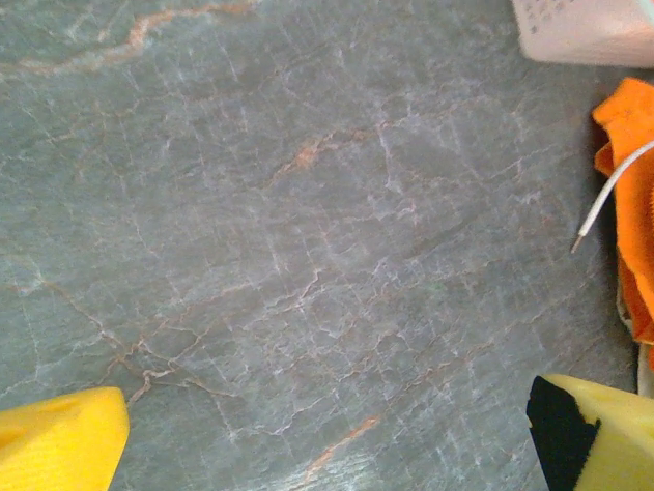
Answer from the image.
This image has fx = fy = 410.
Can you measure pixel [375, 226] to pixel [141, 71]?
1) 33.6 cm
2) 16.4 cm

2

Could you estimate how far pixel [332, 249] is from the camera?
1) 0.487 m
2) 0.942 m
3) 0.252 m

3

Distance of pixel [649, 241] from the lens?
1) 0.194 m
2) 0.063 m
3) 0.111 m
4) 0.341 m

4

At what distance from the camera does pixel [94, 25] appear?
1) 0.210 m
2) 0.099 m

1

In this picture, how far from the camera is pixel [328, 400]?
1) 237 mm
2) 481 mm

1

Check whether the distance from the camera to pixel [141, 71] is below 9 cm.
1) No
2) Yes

1

